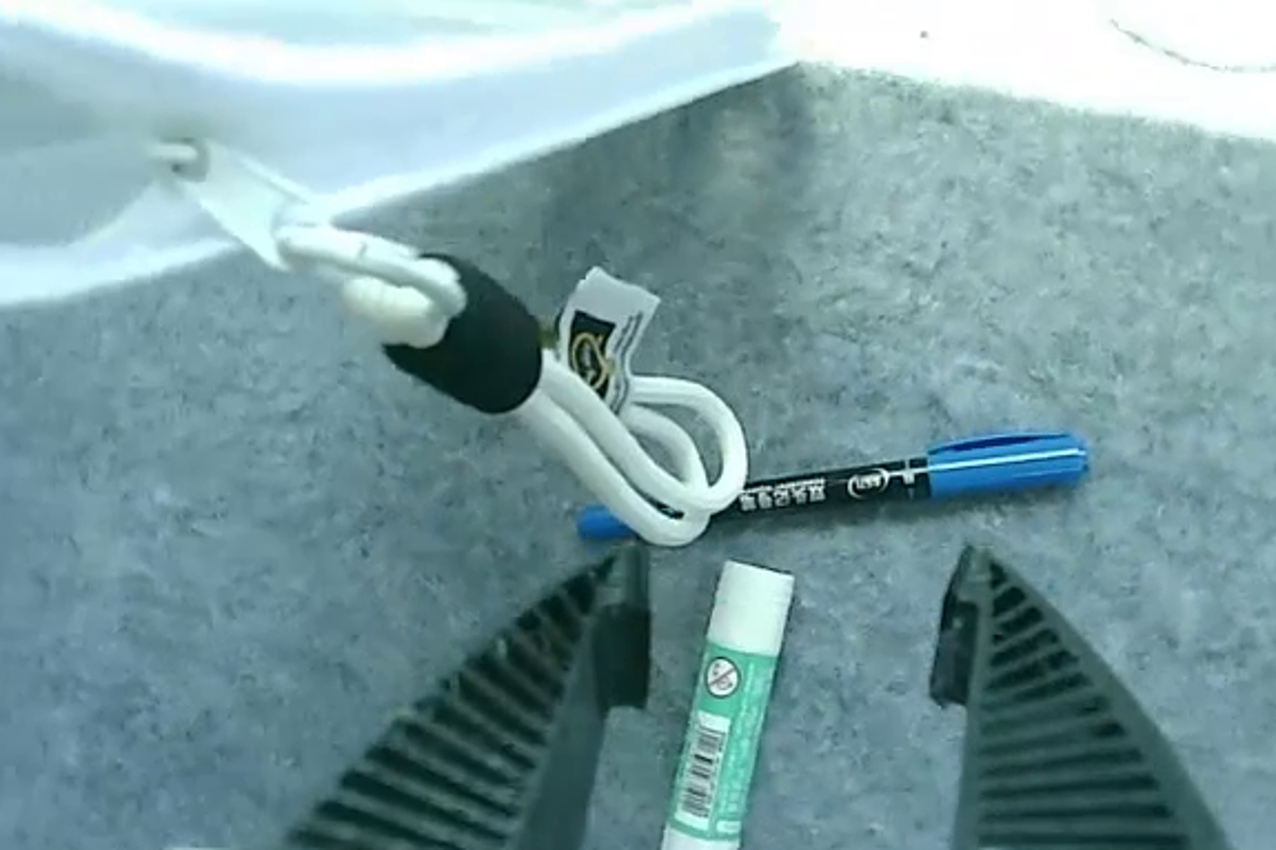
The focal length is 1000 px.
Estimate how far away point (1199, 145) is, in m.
0.278
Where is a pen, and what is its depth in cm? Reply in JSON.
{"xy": [875, 480], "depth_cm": 26.8}
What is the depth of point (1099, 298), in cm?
27.6
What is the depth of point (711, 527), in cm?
28.7
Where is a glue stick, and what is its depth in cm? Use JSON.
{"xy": [722, 731], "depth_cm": 25.8}
